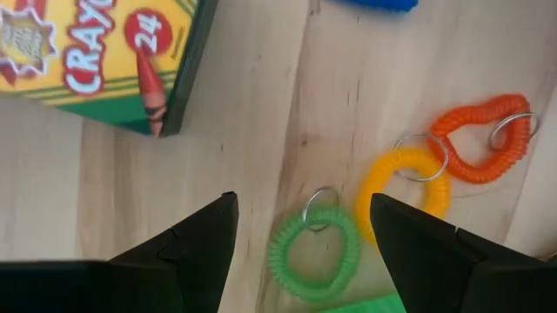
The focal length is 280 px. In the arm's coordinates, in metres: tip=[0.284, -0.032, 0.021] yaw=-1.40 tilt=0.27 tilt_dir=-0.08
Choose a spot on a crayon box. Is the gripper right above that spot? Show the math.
Crayon box: pixel (96, 52)
Going straight down, the gripper lands at: (297, 191)
Gap right in the image ≈ -0.073 m
Gap up in the image ≈ 0.056 m
Image right, in the arm's axes = (cos(yaw), sin(yaw)) = (cos(-1.40), sin(-1.40)) = (0.170, -0.985)
Image up, in the arm's axes = (-sin(yaw), cos(yaw)) = (0.985, 0.170)
Move = gap right × image right + gap up × image up = -0.073 × (0.170, -0.985) + 0.056 × (0.985, 0.170) = (0.043, 0.081) m
Goal = tip + move = (0.284, -0.032) + (0.043, 0.081) = (0.327, 0.049) m
Length of the move = √(0.043² + 0.081²) = 0.092 m
Lined up (within 0.02 m)? 0.092 ≥ 0.02, so no
